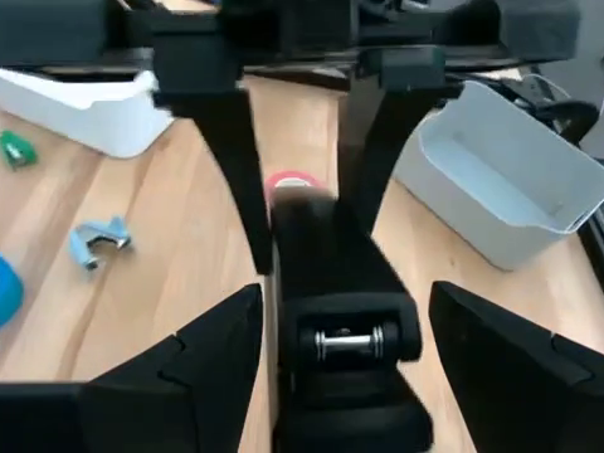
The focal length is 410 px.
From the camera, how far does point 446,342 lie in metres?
0.095

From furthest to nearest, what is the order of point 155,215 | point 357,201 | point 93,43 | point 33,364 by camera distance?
1. point 155,215
2. point 33,364
3. point 357,201
4. point 93,43

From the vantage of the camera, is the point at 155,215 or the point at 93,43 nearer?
the point at 93,43

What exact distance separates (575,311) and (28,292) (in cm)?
49.4

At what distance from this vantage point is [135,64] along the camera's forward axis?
12.6 centimetres

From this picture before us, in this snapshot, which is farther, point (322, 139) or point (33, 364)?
point (322, 139)

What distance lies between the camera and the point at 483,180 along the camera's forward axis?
19.04 inches

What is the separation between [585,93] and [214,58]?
3.127 m

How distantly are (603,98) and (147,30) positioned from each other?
10.475 feet

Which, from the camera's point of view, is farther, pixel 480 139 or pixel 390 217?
pixel 480 139

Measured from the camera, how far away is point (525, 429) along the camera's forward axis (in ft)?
0.219

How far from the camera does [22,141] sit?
1.288 ft

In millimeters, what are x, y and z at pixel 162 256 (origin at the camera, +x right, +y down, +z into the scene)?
(-123, 26, 360)

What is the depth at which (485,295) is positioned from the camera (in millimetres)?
390

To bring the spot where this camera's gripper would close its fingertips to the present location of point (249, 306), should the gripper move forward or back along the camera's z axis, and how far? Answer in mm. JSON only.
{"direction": "back", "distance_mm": 21}

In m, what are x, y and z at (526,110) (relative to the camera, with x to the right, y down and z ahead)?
(0.307, -0.159, 0.550)

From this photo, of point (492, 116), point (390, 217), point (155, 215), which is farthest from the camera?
point (492, 116)

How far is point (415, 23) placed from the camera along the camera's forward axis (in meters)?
0.128

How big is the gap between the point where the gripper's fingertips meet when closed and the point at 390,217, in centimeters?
33.4

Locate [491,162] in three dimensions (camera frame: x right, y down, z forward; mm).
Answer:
(231, -78, 493)

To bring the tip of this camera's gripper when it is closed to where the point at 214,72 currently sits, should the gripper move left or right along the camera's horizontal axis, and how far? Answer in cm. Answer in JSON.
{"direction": "left", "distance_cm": 3.7}

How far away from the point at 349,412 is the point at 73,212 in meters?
0.367

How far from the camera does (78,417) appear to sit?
0.035 metres

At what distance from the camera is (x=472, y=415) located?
0.275ft

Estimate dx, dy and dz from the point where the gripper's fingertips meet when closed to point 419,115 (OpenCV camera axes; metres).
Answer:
(0.027, -0.056, 0.025)

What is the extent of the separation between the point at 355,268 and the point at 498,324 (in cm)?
3.6
